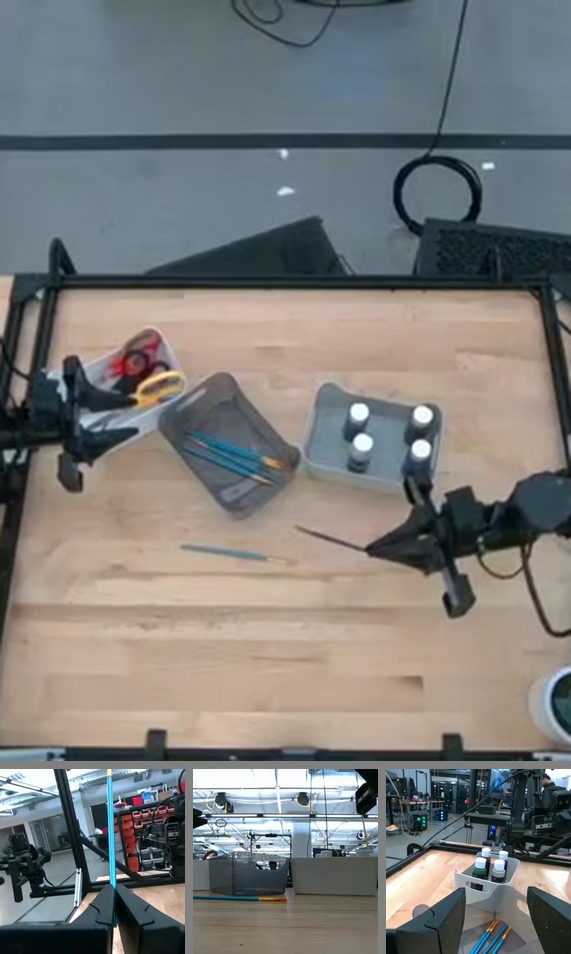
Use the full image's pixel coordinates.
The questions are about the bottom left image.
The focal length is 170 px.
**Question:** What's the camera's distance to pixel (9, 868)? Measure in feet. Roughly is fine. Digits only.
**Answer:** 2

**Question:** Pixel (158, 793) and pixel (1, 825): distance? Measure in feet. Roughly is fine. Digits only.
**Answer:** 16

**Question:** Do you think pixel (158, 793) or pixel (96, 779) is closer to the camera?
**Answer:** pixel (158, 793)

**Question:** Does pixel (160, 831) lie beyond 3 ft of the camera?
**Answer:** No.

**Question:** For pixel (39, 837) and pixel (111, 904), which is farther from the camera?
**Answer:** pixel (39, 837)

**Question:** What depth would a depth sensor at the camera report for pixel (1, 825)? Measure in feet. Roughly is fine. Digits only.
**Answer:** 17

